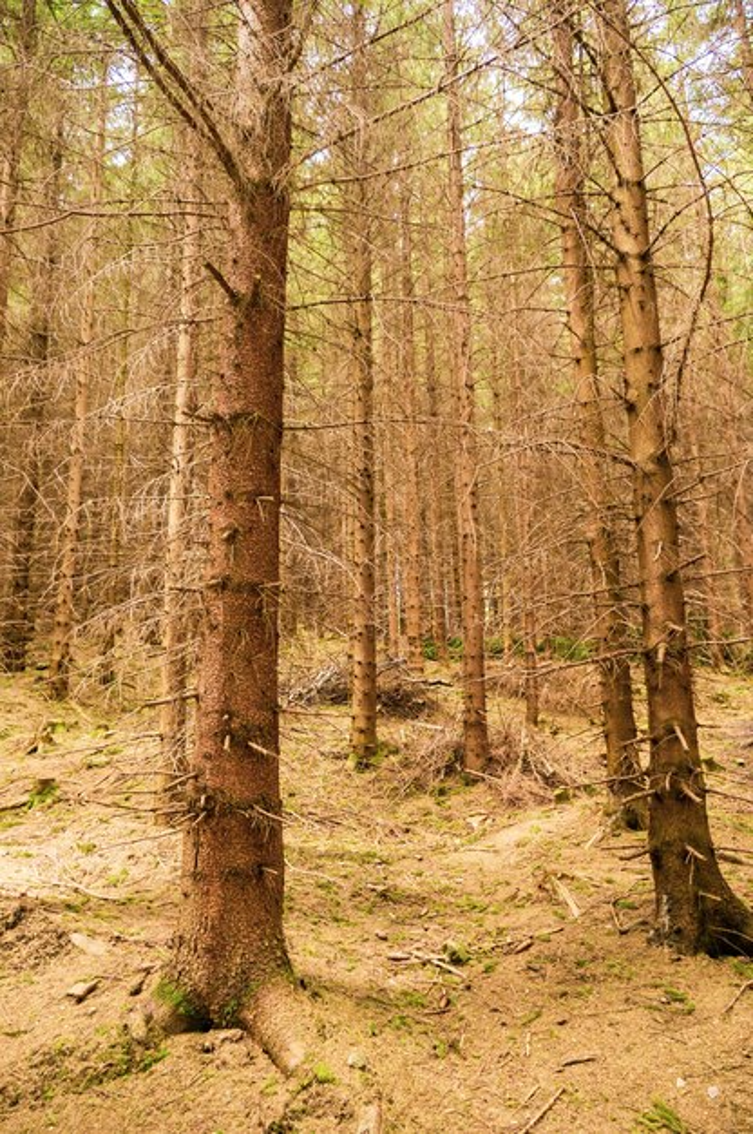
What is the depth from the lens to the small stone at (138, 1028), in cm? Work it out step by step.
Opposite edges: (138, 1006), (138, 1045)
Actual size across the view ≈ 17.6 cm
Apparent size = 1045 − 1006 = 39 px
Focal length ≈ 680 px
Depth = focal length × actual size / apparent size = 680 × 17.6 / 39 = 306.9 cm
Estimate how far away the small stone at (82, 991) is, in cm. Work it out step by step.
Opposite edges: (70, 1001), (96, 979)
Actual size across the view ≈ 17.1 cm
Apparent size = √((96 − 70)² + (1001 − 979)²) = 34 px
Depth = focal length × actual size / apparent size = 680 × 17.1 / 34 = 342.0 cm
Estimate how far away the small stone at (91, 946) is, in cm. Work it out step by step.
Opposite edges: (69, 938), (108, 952)
Actual size across the view ≈ 24.1 cm
Apparent size = √((108 − 69)² + (952 − 938)²) = 41 px
Depth = focal length × actual size / apparent size = 680 × 24.1 / 41 = 399.7 cm
